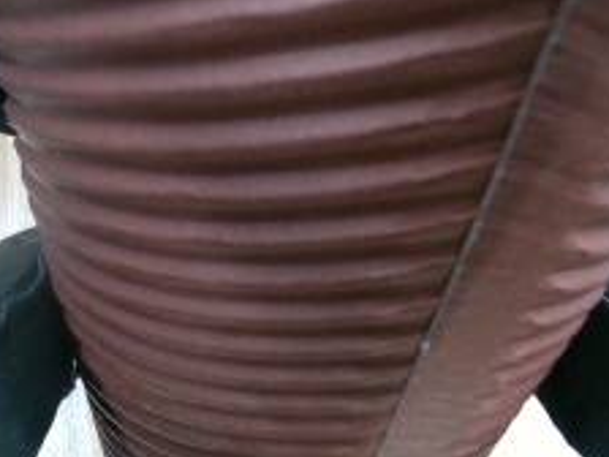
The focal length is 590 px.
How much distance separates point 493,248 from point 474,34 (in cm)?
1.9

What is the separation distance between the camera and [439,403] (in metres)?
0.06

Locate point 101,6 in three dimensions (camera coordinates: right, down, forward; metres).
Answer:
(-0.014, -0.015, 0.040)

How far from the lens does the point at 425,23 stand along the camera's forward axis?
0.04m

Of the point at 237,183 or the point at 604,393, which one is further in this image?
the point at 604,393

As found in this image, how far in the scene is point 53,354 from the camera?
0.07 metres

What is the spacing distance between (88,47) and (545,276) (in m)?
0.04

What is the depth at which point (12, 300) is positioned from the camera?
0.07 meters

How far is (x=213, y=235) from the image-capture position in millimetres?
48

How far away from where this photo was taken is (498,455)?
0.499ft

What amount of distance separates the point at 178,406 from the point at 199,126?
0.110 ft

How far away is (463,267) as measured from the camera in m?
0.05

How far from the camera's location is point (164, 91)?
0.04 metres

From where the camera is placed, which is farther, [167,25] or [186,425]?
[186,425]

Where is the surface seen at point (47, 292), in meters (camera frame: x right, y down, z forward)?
(-0.033, 0.008, 0.073)

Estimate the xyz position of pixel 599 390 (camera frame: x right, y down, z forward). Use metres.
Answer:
(0.037, 0.020, 0.079)

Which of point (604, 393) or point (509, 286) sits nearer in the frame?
point (509, 286)

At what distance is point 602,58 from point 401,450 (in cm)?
4.5

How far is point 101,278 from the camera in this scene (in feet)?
0.18

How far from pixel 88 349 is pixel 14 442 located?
0.01m
